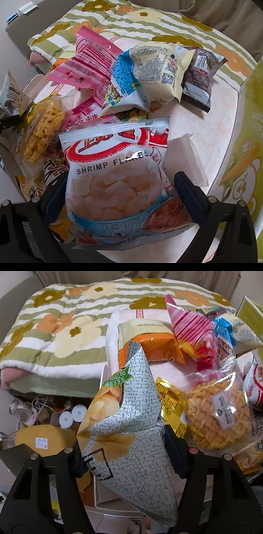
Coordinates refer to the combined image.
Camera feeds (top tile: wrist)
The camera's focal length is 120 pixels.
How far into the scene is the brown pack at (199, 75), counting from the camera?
15.0 cm
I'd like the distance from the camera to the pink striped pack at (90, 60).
13.5 cm
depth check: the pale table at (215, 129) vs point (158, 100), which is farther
The pale table at (215, 129)
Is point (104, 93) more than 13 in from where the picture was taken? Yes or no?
No
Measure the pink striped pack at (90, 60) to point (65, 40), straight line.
67.9 cm
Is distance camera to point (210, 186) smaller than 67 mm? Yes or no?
No
